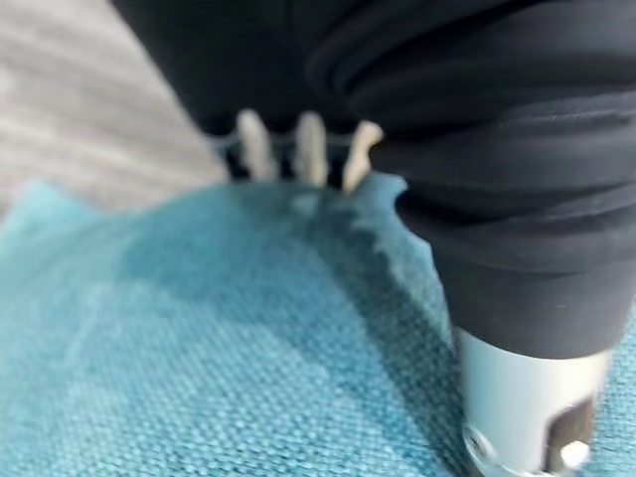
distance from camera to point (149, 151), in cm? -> about 37.6 centimeters
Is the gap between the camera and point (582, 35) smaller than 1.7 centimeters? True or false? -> false
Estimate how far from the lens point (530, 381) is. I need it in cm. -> about 7.0 centimeters
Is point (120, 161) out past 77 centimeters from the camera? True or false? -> false
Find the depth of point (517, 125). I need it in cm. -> about 5.1 centimeters
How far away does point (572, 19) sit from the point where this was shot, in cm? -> about 4.1 centimeters
